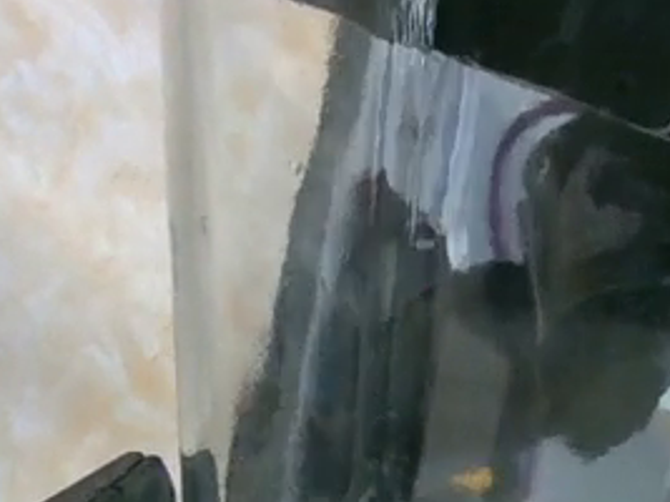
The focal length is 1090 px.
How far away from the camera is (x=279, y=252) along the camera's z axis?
8.5cm

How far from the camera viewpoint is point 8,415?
0.26 m

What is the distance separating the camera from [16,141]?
0.30 metres

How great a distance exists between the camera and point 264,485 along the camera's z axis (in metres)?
0.10

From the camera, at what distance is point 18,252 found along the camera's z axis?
0.938 ft

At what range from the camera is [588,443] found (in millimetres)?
88

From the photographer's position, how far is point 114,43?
0.35 metres

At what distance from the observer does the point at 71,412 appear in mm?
277

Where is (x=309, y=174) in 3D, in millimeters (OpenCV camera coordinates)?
(-2, -6, 82)

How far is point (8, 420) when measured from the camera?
0.26 meters
